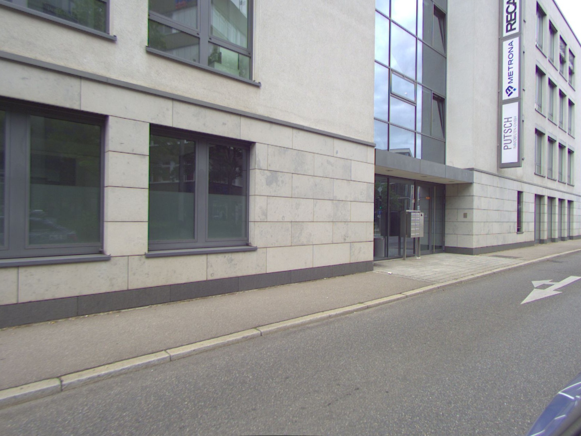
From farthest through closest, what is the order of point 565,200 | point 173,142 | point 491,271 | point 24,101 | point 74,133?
point 565,200 → point 491,271 → point 173,142 → point 74,133 → point 24,101

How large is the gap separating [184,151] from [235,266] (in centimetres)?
1948

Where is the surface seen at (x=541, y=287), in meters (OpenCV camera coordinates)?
(5.46, 1.45, 8.03)

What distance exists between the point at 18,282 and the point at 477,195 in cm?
1480

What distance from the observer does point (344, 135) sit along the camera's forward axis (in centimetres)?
879

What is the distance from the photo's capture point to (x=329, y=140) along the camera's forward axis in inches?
333

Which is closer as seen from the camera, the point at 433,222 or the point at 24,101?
the point at 24,101

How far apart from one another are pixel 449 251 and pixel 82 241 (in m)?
13.7

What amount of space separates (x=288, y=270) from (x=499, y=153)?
13.1 m

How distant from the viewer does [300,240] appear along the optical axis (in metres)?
7.83

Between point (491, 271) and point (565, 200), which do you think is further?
point (565, 200)

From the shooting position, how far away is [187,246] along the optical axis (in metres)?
6.24

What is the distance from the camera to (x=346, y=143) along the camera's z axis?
8877mm

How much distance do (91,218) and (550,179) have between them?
24.9 m

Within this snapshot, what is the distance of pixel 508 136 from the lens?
15907 mm

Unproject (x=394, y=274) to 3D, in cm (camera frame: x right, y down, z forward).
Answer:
(255, 134, 892)

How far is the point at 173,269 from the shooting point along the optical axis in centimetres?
587

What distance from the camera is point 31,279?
14.9 feet

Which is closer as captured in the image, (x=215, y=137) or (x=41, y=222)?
(x=41, y=222)

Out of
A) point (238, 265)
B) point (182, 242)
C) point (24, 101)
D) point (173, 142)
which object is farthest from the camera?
point (173, 142)

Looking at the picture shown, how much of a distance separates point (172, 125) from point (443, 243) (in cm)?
1338

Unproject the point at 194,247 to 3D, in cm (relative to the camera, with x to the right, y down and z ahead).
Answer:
(-169, 49, 626)

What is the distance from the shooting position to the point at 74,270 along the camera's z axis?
16.1 ft
